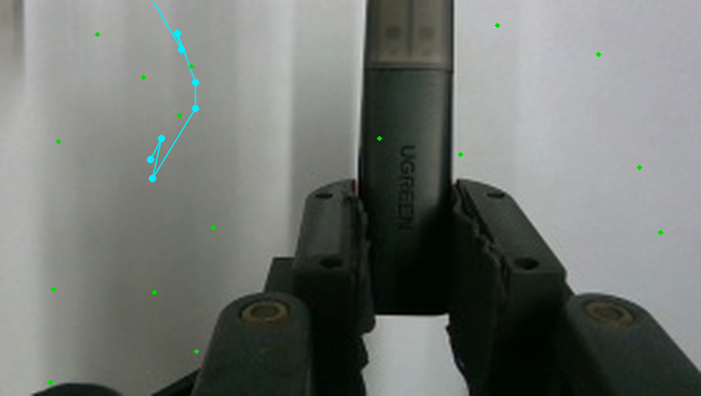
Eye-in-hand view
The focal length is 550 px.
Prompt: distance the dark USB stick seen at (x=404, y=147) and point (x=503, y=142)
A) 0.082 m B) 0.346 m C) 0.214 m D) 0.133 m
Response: A)

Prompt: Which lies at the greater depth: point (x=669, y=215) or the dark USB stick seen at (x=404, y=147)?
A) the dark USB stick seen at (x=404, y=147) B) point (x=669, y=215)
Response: B)

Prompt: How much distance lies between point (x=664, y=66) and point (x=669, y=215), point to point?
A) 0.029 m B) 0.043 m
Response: B)

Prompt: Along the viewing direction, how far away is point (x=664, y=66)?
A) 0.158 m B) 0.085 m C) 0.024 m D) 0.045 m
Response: A)

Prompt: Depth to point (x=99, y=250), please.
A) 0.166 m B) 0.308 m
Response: A)

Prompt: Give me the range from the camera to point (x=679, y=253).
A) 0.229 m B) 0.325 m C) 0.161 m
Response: C)

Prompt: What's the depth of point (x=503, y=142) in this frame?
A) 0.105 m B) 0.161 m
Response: B)

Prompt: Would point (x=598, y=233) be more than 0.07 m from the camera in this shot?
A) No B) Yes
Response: B)

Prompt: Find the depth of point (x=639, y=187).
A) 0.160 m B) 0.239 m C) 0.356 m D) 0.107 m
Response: A)

